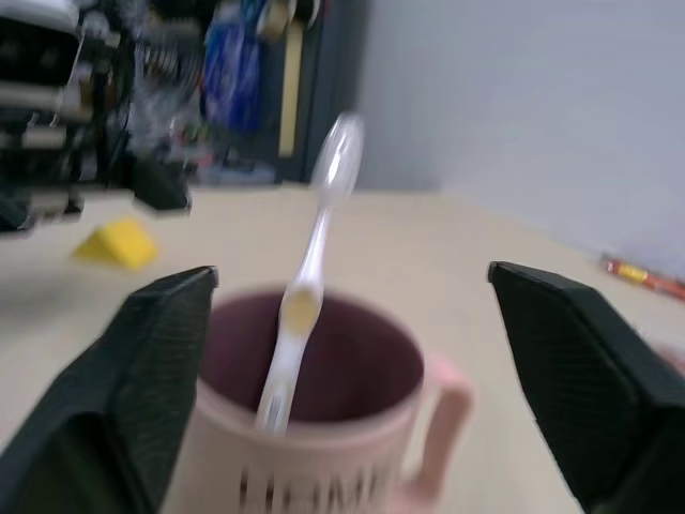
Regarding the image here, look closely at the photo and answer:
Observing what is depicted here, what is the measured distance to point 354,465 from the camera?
0.114m

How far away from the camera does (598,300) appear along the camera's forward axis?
0.072 m

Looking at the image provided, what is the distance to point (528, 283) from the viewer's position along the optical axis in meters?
0.083

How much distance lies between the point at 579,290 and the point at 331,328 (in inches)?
4.29

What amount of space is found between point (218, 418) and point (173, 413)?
0.041 meters

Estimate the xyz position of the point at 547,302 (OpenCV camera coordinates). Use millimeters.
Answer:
(37, 8, 74)

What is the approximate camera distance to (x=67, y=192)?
20.5cm

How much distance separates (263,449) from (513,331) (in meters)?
0.067

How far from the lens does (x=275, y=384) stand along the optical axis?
155 mm

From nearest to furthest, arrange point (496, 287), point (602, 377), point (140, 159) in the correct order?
1. point (602, 377)
2. point (496, 287)
3. point (140, 159)

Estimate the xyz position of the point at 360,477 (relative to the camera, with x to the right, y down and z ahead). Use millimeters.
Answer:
(6, 62, 117)

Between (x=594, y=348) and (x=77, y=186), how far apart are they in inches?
8.91

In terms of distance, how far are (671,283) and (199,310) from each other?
0.687 metres

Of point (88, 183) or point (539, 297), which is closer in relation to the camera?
point (539, 297)

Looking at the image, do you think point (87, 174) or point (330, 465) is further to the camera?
point (87, 174)

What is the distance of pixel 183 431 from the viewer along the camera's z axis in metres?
0.077

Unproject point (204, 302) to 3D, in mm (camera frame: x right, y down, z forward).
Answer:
(-29, 10, 92)

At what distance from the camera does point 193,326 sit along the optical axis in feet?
0.271

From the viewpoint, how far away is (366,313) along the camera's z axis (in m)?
0.166

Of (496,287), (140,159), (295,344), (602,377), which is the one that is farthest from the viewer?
(140,159)

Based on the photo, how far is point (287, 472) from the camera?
0.355 ft
